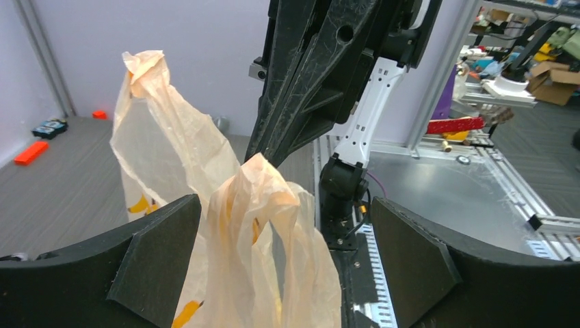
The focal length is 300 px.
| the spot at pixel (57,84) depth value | 80.1 centimetres. |
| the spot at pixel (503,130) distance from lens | 289.0 centimetres. |
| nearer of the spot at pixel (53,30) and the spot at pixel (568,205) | The spot at pixel (53,30). |
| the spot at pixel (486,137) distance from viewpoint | 99.1 centimetres. |
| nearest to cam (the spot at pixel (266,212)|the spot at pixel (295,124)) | The spot at pixel (266,212). |
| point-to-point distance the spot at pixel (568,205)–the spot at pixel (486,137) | 173.8 centimetres. |
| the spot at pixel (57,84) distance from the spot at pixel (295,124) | 93.6 centimetres. |
